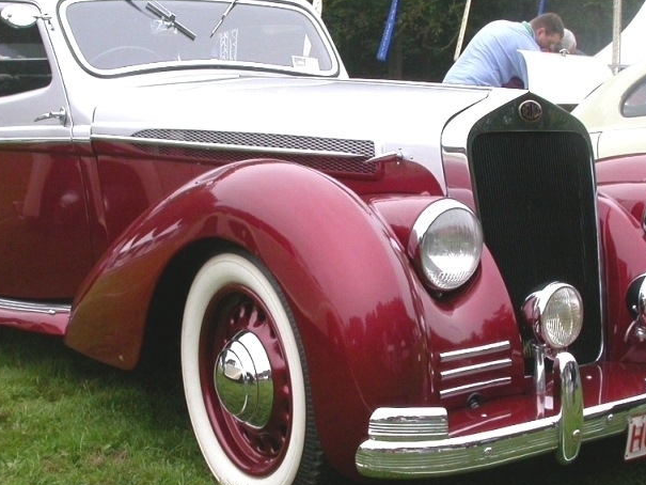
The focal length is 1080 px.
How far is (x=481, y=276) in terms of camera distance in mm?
3025

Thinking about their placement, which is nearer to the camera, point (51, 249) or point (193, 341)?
point (193, 341)

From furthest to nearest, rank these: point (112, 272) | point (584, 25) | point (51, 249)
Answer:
1. point (584, 25)
2. point (51, 249)
3. point (112, 272)

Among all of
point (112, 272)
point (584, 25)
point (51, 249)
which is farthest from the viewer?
point (584, 25)

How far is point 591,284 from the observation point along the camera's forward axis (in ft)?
11.3

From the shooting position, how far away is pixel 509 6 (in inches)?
1360

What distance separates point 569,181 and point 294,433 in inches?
48.3

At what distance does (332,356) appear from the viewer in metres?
2.78

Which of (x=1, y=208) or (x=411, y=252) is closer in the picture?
(x=411, y=252)

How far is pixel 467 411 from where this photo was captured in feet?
9.43

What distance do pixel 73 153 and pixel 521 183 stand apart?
1865 millimetres

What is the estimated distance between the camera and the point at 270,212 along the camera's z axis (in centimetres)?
301

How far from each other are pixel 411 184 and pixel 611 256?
713 millimetres

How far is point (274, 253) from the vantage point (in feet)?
9.67

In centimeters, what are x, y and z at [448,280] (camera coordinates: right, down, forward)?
(34, 10, 294)

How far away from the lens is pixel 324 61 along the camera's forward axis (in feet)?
16.9

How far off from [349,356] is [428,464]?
0.33 m

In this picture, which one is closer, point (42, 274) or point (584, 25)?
point (42, 274)

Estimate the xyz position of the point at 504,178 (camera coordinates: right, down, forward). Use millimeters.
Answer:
(554, -193, 3332)

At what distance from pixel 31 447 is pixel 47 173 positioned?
4.03 ft

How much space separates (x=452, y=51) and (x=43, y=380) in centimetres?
3149

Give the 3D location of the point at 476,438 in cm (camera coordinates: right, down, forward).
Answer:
(38, 48, 267)

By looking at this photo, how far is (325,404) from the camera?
2805 millimetres
